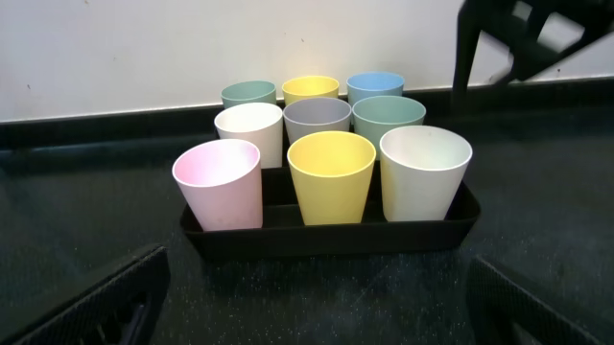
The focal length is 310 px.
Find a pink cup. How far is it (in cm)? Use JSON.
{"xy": [216, 168], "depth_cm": 31.9}
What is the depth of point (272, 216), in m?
0.347
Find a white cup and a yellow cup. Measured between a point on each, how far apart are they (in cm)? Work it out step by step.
White cup: pixel (427, 152), depth ~ 31.4 cm
Yellow cup: pixel (331, 156), depth ~ 31.8 cm
Offset in the image plane ~ 9.7 cm
Depth offset = 31.8 - 31.4 = 0.4 cm
Distance = sqrt(offset in the image plane**2 + depth offset**2) = sqrt(9.7**2 + 0.4**2) = 9.7 cm
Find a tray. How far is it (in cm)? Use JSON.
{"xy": [284, 239], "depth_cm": 28.3}
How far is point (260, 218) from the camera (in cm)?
31.4
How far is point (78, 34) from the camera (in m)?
0.481
